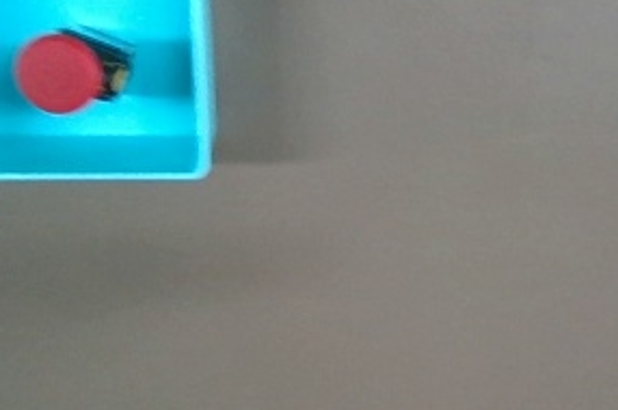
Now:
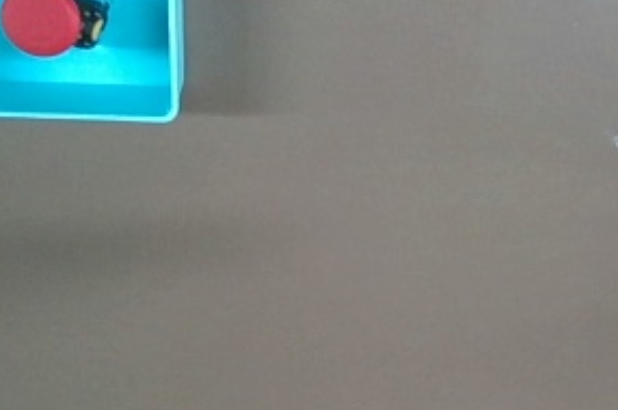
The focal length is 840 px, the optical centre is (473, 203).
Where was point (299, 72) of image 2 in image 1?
[336, 115]
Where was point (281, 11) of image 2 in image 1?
[316, 52]
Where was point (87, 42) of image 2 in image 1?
[109, 93]
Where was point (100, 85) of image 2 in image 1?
[124, 137]
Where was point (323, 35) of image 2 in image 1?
[360, 75]
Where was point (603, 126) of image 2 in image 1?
out of view
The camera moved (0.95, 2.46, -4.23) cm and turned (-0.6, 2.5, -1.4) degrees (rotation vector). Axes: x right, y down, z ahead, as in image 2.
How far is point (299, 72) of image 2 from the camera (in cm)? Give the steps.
Match in image 1: (336, 115)
Lens distortion: small
Corrected for the turn = (336, 115) rotated by (0.6, -2.5, 1.4) degrees = (300, 102)
Shift in y = 102 − 72 = 30 px
Pixels from centre = 102 − 203 = -101 px
Depth = (focal length × move down − pixels from centre × move ahead) / shift = (840 × 2.46 − (-101) × (-4.23)) / 30 = (2066.4 − 427.23) / 30 = 1639.17 / 30 = 54.6 cm
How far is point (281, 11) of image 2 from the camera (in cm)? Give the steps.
Match in image 1: (316, 52)
Lens distortion: small
Corrected for the turn = (316, 52) rotated by (0.6, -2.5, 1.4) degrees = (281, 37)
Shift in y = 37 − 11 = 26 px
Pixels from centre = 37 − 203 = -166 px
Depth = (focal length × move down − pixels from centre × move ahead) / shift = (840 × 2.46 − (-166) × (-4.23)) / 26 = (2066.4 − 702.18) / 26 = 1364.22 / 26 = 52.5 cm
